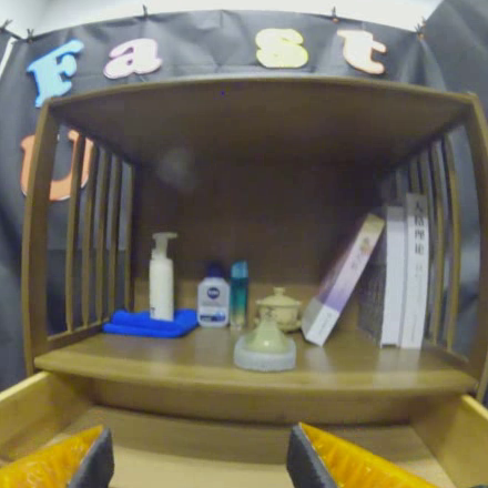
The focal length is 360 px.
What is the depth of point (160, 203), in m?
0.71
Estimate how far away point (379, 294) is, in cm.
52.3
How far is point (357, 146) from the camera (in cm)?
50.9
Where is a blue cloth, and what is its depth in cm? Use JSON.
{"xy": [129, 323], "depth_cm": 59.0}
